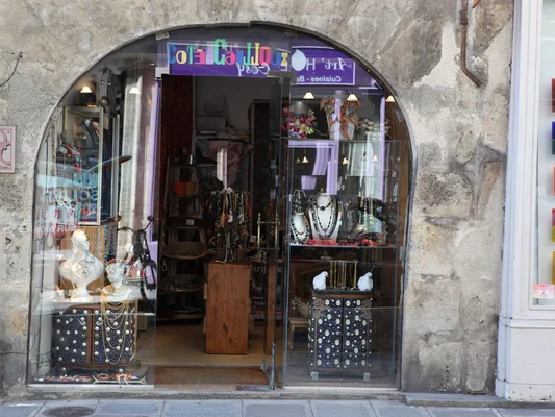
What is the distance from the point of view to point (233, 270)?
7518mm

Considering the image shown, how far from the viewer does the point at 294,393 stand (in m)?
6.03

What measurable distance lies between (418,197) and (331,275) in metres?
1.01

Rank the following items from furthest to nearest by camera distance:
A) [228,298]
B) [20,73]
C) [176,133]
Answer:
[176,133] > [228,298] > [20,73]

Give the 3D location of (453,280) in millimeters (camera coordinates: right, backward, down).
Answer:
(1387, -6034, 571)

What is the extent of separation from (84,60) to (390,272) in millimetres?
2971

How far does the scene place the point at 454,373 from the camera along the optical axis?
603 centimetres

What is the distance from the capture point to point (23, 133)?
226 inches

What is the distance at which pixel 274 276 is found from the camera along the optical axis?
6.99 m

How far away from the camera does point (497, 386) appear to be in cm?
602

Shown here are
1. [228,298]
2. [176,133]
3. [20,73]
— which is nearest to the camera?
[20,73]

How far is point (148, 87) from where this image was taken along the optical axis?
6.39m

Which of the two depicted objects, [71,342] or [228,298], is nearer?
[71,342]

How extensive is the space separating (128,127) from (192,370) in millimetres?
2195

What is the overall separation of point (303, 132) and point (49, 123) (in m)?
2.06

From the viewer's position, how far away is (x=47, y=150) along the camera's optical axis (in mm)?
6027

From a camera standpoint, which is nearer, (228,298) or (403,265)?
(403,265)

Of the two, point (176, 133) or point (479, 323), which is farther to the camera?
point (176, 133)

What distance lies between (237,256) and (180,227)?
4.70ft

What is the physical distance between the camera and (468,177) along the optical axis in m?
6.04

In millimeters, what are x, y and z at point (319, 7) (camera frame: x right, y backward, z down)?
(321, -5881, -1545)

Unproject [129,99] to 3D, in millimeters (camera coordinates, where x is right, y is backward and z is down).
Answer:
(-1254, -6446, -923)

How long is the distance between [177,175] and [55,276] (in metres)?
3.08
